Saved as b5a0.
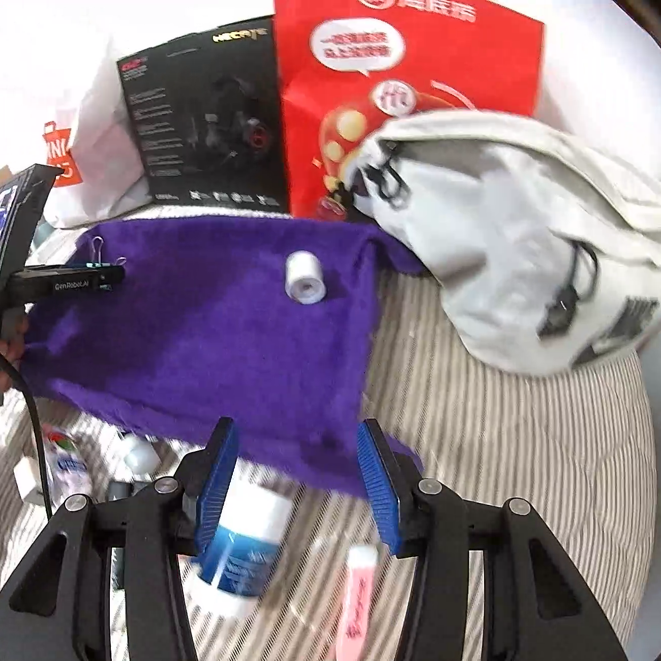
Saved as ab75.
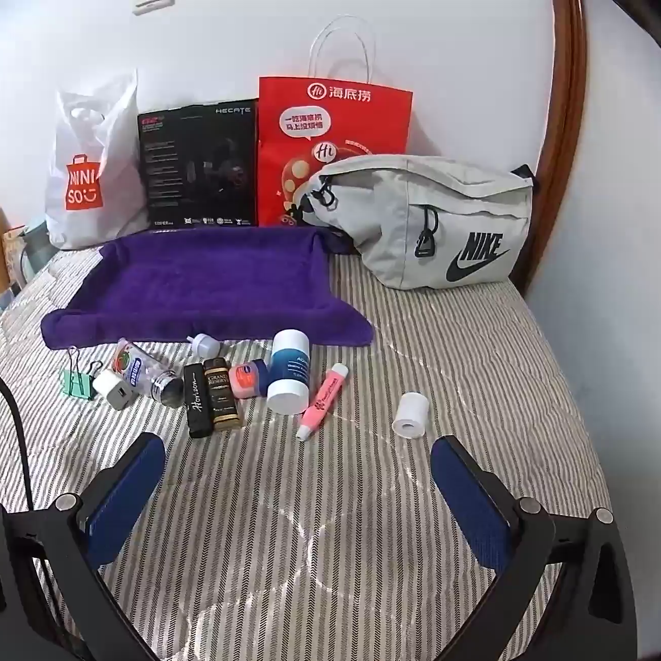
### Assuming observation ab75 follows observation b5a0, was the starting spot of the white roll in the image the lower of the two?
No

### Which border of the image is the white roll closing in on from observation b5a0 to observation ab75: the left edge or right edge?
Right edge

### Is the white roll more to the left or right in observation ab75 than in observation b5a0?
Right

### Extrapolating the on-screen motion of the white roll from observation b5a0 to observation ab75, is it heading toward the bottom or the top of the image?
The bottom

